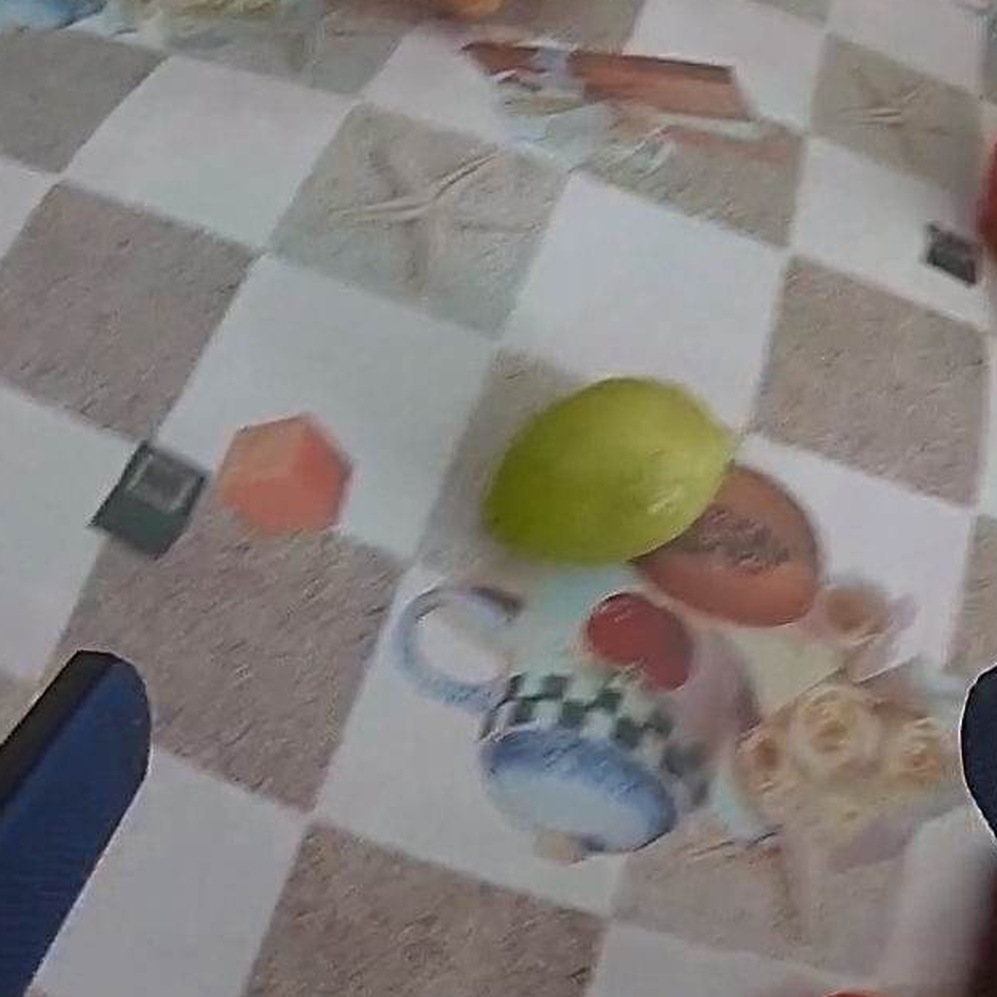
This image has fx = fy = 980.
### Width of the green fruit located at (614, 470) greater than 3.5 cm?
yes

